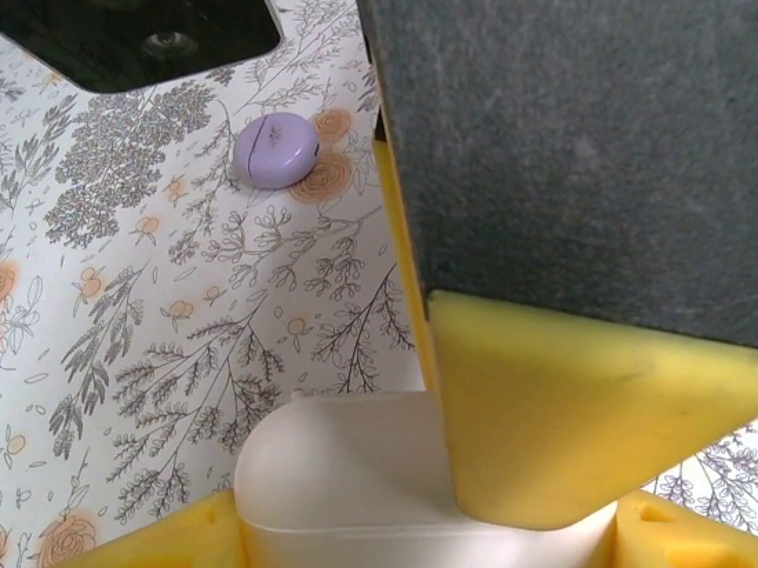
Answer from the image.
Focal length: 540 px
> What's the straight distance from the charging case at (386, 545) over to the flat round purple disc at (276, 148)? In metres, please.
roughly 0.268 metres
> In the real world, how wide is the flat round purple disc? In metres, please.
It measures about 0.048 metres.
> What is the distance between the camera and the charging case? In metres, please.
The depth is 0.074 metres.
